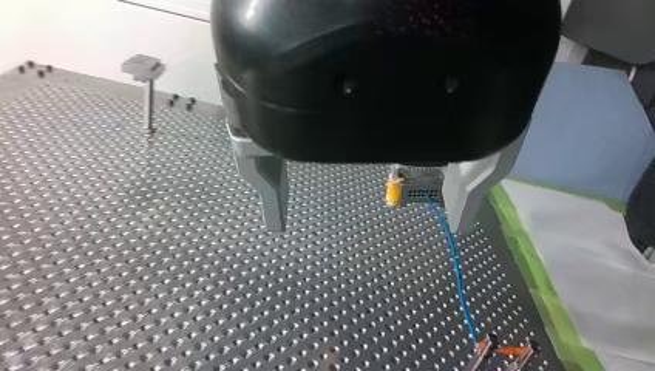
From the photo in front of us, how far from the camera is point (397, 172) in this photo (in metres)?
0.441

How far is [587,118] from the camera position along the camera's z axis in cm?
112.2

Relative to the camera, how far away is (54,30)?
3.477 feet

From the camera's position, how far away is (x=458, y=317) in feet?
1.724

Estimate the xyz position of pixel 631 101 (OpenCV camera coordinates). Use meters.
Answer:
(0.769, -0.255, 1.214)

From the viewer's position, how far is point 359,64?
0.075 m

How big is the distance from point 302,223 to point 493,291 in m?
0.255

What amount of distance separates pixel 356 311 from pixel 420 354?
77 millimetres

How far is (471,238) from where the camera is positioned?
679 millimetres

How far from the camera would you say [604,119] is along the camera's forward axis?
1.134 meters

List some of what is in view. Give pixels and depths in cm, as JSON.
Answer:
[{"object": "held connector", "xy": [420, 189], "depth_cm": 44.2}, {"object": "small orange anchor", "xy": [505, 351], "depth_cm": 26.4}]

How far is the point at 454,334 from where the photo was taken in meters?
0.502

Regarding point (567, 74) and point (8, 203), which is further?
point (567, 74)

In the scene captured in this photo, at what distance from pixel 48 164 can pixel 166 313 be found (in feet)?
0.924

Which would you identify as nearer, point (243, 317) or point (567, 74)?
point (243, 317)

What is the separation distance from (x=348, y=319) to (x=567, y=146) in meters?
0.797

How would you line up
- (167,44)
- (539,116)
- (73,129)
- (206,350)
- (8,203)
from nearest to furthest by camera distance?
(206,350) → (8,203) → (73,129) → (167,44) → (539,116)

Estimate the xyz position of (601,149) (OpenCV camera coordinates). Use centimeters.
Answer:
(60.7, -11.5, 106.5)
